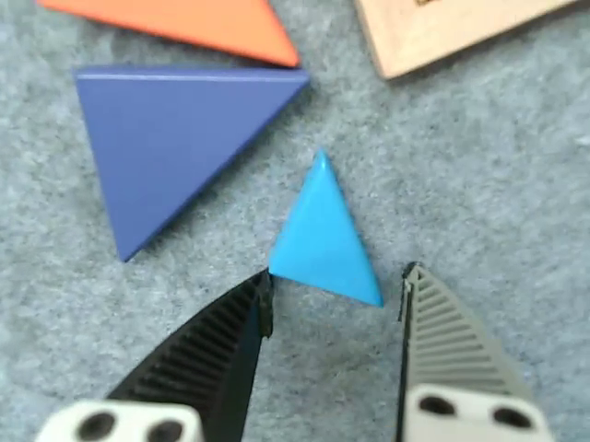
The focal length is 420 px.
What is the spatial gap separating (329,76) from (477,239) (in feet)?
0.197

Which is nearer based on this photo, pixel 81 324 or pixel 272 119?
pixel 272 119

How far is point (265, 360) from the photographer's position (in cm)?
13.7

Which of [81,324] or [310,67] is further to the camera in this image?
[81,324]

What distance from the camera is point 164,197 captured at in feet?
0.315

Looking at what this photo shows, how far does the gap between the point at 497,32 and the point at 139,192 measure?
0.279ft

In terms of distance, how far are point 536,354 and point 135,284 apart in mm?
129

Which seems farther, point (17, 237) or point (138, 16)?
point (17, 237)

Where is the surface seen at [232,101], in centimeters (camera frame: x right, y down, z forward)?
(-1.3, -2.4, 8.5)

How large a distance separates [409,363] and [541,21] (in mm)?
76

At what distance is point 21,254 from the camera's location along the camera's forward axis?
11.5cm

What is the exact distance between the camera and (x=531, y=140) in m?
0.099

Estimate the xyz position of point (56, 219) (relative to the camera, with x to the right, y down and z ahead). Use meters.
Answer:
(-0.062, 0.000, 0.109)

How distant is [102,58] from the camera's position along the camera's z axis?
0.089 metres

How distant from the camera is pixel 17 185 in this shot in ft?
0.341

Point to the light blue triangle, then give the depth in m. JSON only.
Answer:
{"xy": [323, 235], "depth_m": 0.105}

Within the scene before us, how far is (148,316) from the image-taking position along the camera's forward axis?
12.7 centimetres

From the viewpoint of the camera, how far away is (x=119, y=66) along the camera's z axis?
9.0 cm
